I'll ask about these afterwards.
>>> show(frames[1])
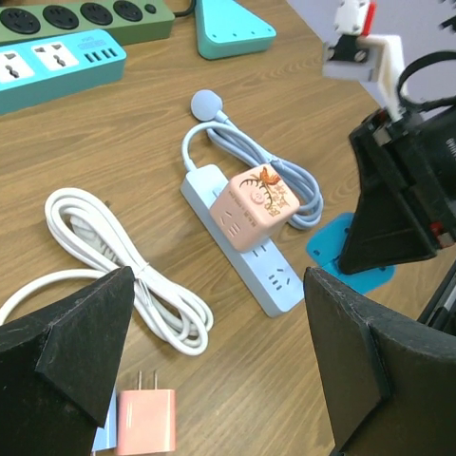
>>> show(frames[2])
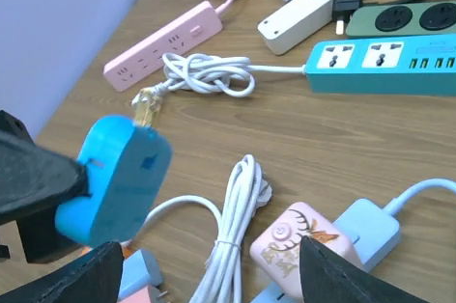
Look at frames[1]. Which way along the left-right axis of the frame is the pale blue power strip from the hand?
left
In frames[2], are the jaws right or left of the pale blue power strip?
left
